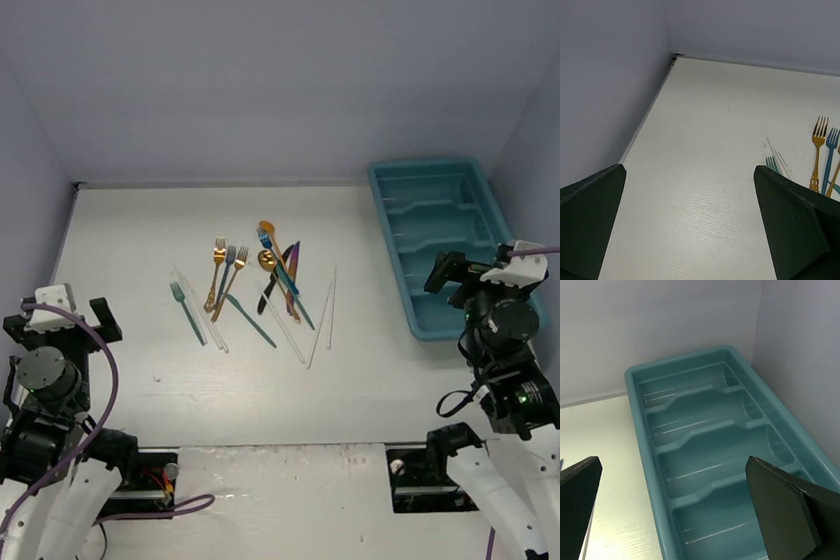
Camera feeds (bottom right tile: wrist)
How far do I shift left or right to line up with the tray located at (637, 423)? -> Left: 7.0cm
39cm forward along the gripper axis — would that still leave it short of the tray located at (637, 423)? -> No
